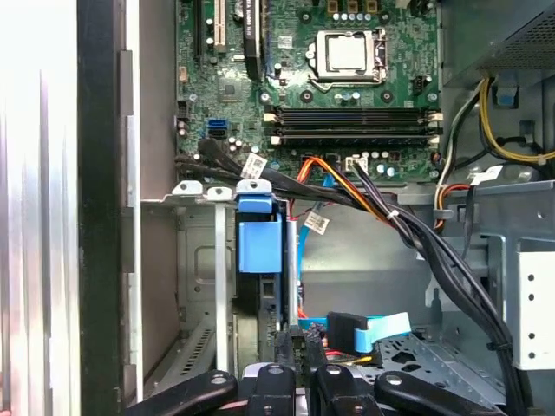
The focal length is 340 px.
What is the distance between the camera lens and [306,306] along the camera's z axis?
33.3 cm

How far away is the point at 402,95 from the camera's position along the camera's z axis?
0.322m

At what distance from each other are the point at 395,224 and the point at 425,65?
0.554 feet

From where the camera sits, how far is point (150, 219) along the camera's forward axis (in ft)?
0.826

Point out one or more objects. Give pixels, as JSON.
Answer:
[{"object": "blue data cable", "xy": [381, 328]}]

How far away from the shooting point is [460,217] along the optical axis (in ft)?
0.928

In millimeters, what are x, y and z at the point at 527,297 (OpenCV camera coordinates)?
(129, 44, 175)

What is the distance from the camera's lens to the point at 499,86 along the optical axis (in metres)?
0.332

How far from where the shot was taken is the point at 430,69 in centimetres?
32.4

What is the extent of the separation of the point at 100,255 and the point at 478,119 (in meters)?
0.343

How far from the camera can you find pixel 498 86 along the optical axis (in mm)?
332

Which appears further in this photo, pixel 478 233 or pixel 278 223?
pixel 478 233

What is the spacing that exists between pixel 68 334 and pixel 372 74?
0.385 metres

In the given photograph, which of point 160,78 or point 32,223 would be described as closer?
point 160,78

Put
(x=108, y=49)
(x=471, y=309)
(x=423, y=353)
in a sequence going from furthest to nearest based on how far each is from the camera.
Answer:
(x=423, y=353)
(x=471, y=309)
(x=108, y=49)

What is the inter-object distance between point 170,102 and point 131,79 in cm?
14.0

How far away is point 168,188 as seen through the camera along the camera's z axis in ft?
0.951

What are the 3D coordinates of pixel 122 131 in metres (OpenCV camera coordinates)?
(-0.074, -0.039, 0.163)
